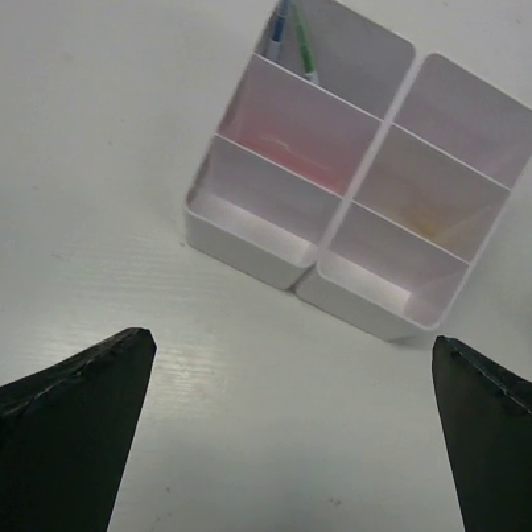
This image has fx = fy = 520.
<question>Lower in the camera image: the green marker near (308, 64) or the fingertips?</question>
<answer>the fingertips</answer>
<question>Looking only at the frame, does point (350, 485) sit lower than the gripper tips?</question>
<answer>yes</answer>
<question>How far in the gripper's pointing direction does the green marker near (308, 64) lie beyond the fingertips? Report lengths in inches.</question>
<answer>10.1</answer>
